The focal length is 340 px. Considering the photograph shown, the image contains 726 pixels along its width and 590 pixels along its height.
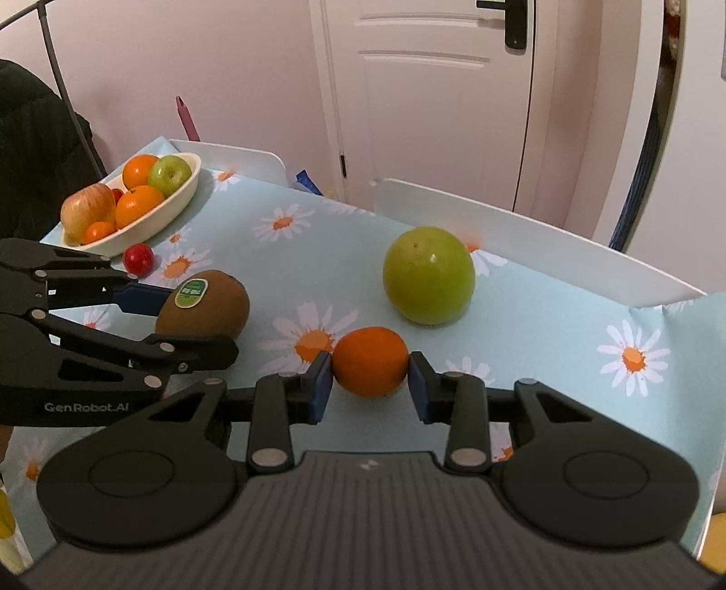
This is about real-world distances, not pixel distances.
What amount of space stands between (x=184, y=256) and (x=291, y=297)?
124 mm

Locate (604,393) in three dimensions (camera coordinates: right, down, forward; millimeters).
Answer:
(133, 63, 149)

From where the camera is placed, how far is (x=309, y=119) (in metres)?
1.256

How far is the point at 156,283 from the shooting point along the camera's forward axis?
24.6cm

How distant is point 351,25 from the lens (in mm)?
965

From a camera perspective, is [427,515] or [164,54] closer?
[427,515]

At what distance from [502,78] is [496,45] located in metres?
0.109

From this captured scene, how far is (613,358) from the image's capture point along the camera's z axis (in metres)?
0.161

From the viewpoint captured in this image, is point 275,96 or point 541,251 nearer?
point 541,251

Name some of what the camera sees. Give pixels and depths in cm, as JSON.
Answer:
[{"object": "large green fruit", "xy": [429, 277], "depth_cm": 17.0}, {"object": "small orange", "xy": [370, 360], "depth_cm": 12.9}, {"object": "small red fruit", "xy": [139, 258], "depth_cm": 24.3}, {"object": "white oval bowl", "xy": [179, 199], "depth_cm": 29.5}]

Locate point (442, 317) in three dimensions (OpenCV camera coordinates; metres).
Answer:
(0.041, 0.019, 0.182)

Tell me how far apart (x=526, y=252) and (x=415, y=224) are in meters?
0.089

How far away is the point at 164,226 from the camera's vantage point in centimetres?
29.4

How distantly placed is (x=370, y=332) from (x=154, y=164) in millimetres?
330

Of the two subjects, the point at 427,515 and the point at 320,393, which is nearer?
the point at 427,515

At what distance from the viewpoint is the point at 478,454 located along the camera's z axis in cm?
5.8

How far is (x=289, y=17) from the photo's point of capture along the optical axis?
0.927 m

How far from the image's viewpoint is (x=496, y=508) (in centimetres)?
4.3
